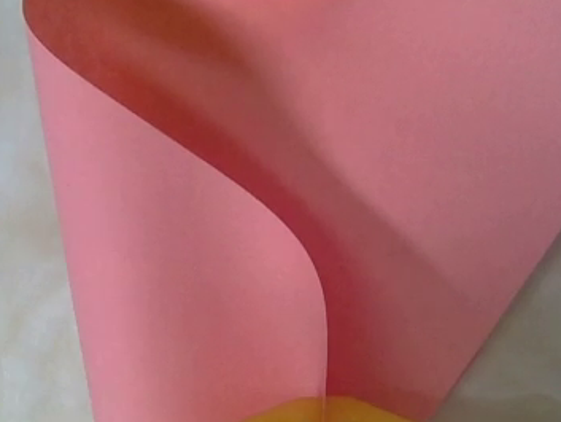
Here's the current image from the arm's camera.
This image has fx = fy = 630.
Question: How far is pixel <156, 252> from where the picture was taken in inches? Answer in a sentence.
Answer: I'd say 4.2 inches.

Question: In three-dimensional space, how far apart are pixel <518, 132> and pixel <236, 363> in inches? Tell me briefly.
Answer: Somewhere around 2.2 inches.

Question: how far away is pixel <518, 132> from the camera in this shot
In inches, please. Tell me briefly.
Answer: Estimated at 3.4 inches.

